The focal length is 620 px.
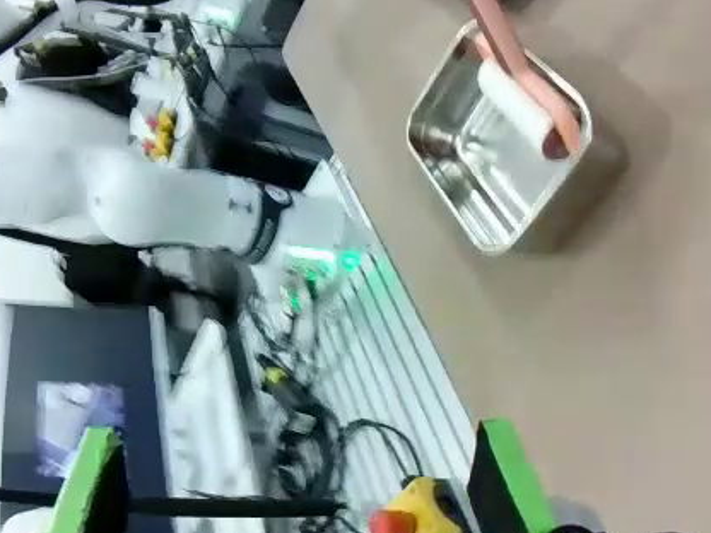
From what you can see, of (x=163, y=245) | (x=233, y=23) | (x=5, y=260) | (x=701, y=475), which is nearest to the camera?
(x=701, y=475)

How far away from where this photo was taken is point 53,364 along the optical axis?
3.649 feet

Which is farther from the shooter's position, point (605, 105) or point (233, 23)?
point (233, 23)

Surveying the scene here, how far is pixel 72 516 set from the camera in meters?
0.100

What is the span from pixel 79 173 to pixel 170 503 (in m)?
0.457

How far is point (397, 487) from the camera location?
0.763m

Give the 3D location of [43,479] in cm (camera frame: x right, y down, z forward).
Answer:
(-55.1, 37.9, 96.5)

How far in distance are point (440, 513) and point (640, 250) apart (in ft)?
1.295

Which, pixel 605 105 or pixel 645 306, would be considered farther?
pixel 605 105

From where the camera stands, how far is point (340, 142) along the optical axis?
0.754 metres

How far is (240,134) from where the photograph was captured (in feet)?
6.763

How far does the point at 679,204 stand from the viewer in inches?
14.17

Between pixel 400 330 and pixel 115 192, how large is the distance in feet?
1.393

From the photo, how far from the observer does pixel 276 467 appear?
1001mm

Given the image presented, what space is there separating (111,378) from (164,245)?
440mm

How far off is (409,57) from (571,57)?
235mm

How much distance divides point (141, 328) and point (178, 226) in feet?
1.681

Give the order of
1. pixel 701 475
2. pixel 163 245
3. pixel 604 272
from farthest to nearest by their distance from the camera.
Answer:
pixel 163 245
pixel 604 272
pixel 701 475

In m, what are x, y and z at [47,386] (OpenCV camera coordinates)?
(-0.589, 0.231, 1.076)

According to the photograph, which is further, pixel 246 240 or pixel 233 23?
pixel 233 23

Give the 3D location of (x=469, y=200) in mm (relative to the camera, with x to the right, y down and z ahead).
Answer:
(91, -52, 488)

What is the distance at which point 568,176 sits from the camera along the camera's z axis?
0.370 m

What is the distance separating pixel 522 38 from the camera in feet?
1.664
